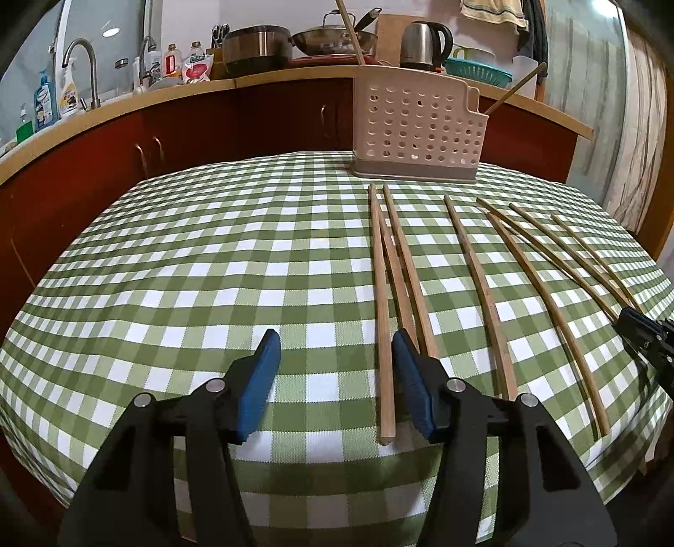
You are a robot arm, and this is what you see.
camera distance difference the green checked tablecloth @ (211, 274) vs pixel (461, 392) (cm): 9.3
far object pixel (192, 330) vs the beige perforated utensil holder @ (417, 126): beige perforated utensil holder @ (417, 126)
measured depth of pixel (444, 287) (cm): 15.9
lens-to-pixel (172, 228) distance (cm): 22.1
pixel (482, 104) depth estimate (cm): 49.8
